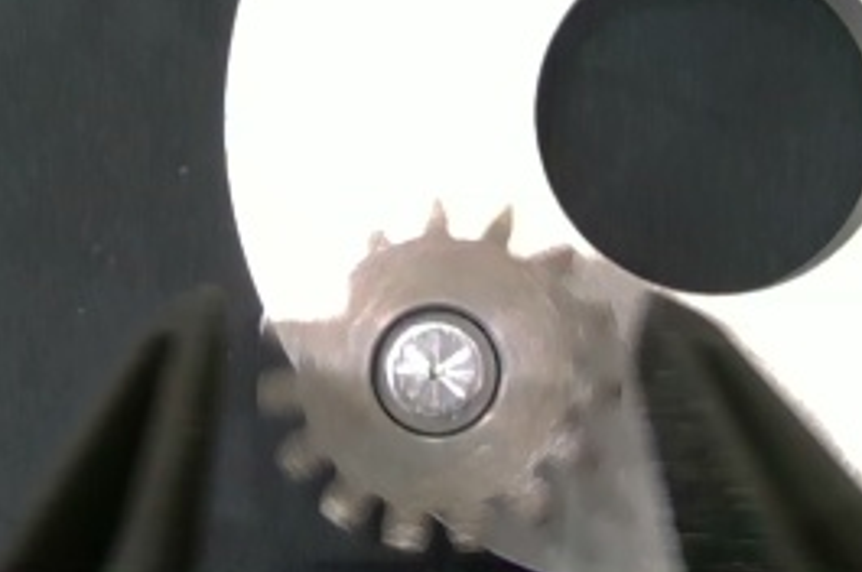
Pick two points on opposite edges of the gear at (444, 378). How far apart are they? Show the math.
Actual size: about 3.5 cm
Edges: (357, 275), (551, 506)
Size in pixels = sqrt((551 - 357)^2 + (506 - 275)^2) = 302 px
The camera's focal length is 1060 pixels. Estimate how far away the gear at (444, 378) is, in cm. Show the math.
Distance from the camera = focal length * actual size / size in pixels = 1060 * 3.5 / 302 = 12.3 cm
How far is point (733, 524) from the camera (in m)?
0.092
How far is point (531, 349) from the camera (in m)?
0.118
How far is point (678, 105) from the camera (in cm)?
15.2
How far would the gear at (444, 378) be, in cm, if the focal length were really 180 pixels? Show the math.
Distance from the camera = focal length * actual size / size in pixels = 180 * 3.5 / 302 = 2.1 cm
